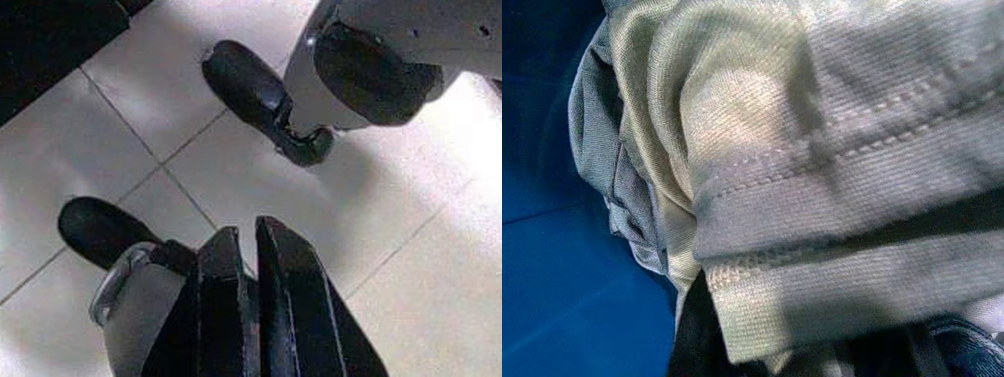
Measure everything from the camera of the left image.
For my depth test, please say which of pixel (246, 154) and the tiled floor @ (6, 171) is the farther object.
pixel (246, 154)

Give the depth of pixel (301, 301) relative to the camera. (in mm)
83 mm

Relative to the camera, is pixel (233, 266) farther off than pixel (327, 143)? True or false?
false

